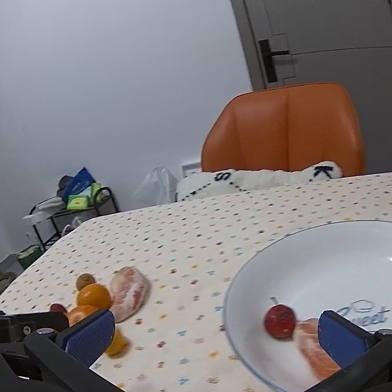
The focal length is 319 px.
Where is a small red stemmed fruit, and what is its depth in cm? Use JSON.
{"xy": [280, 320], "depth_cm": 22.4}
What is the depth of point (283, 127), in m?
0.83
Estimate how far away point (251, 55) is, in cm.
146.5
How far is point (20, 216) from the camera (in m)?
2.26
